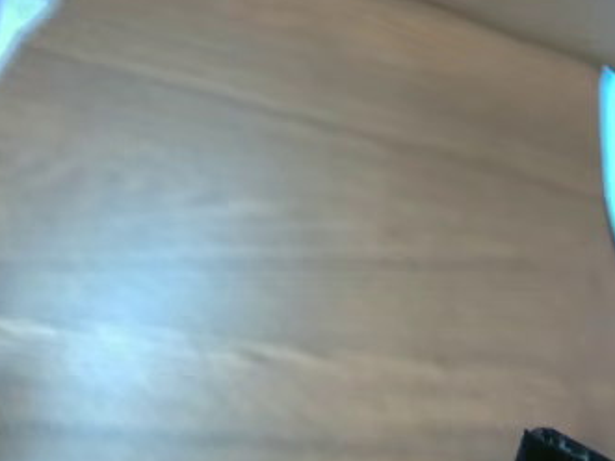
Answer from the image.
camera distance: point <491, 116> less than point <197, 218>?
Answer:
No
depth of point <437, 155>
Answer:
63.0 cm
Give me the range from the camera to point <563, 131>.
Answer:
73.0 cm
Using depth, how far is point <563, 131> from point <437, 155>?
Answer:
19.3 cm
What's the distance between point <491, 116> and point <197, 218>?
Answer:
36.0 cm
